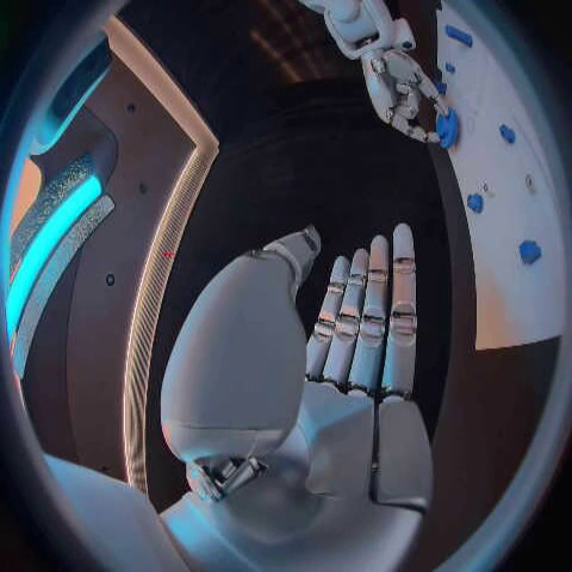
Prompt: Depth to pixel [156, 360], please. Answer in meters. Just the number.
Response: 0.997

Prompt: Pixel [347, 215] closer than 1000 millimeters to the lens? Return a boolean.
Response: true

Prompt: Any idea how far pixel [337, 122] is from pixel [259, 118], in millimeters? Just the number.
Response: 863

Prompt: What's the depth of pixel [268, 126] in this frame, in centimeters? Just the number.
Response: 109.5

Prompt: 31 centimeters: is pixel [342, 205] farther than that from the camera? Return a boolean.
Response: true

